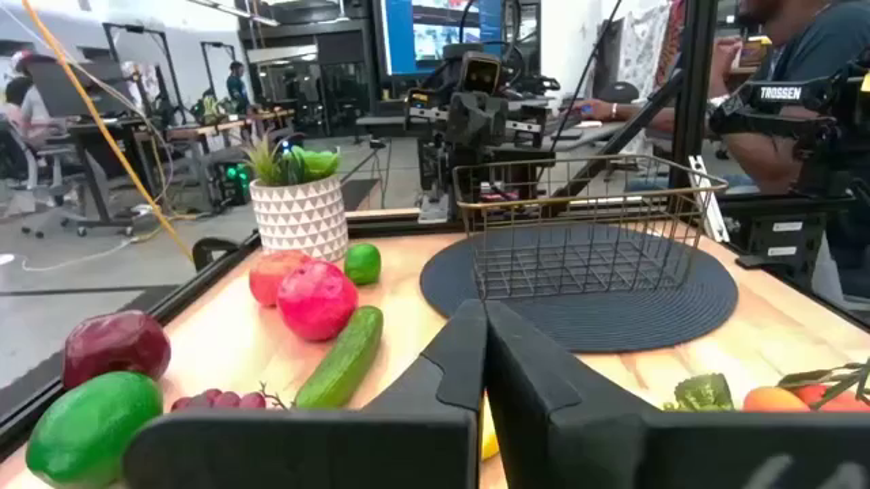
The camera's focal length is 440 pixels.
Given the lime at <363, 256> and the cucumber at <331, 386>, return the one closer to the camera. The cucumber.
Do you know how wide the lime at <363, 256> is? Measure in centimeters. Approximately 4.5 cm.
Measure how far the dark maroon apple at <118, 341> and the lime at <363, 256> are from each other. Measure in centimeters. Approximately 27.4 cm.
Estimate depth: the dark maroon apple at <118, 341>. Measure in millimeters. Approximately 364 mm.
